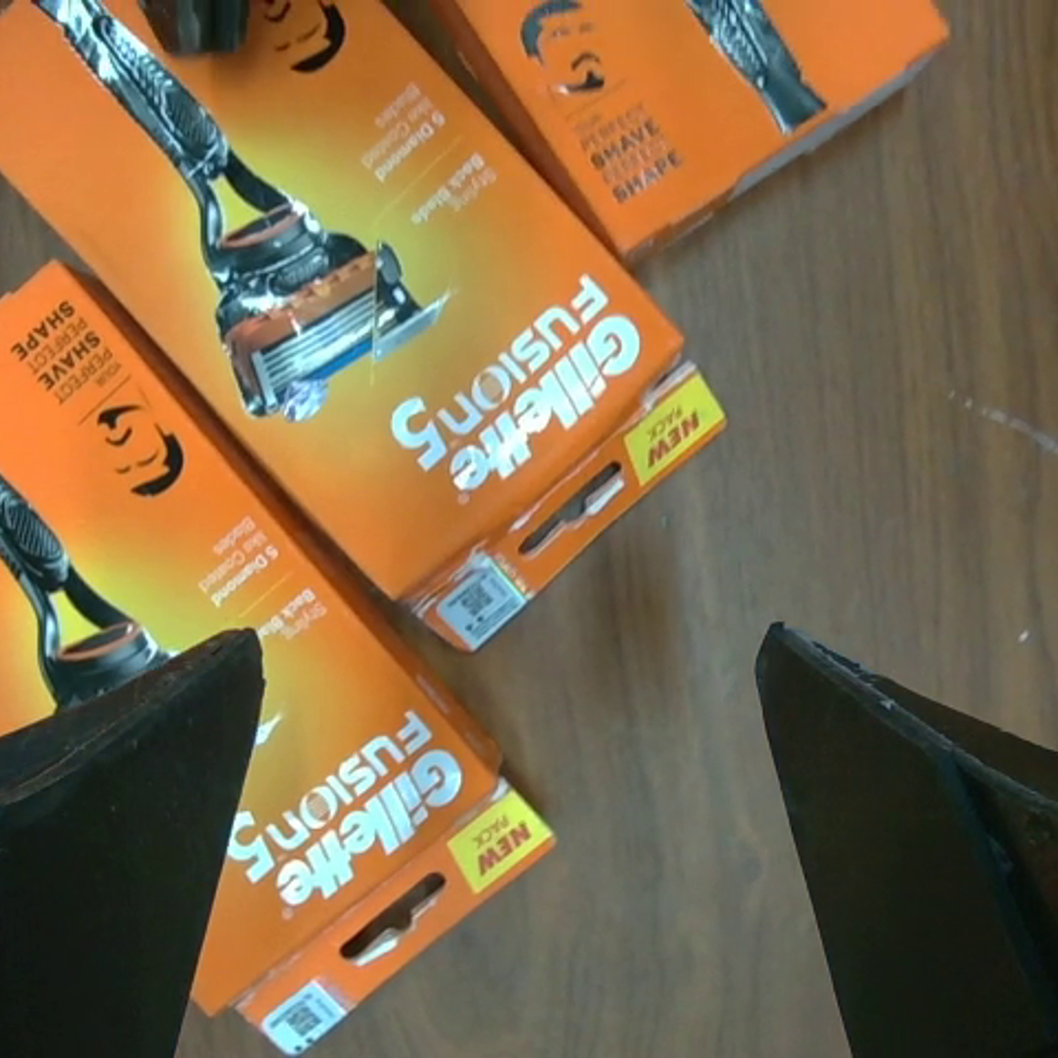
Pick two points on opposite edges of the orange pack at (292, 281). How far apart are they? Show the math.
Actual span ≈ 9.9 cm
Edges: (187, 377), (479, 112)
Span in the image = √((479 − 187)² + (377 − 112)²) = 394 px
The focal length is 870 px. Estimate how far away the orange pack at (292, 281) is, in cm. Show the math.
Depth = focal length × actual span / span in the image = 870 × 9.9 / 394 = 21.9 cm
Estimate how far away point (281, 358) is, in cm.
21.9
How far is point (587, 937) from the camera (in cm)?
25.0
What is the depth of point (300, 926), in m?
0.225
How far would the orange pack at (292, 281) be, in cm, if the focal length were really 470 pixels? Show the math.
Depth = focal length × actual span / span in the image = 470 × 9.9 / 394 = 11.8 cm
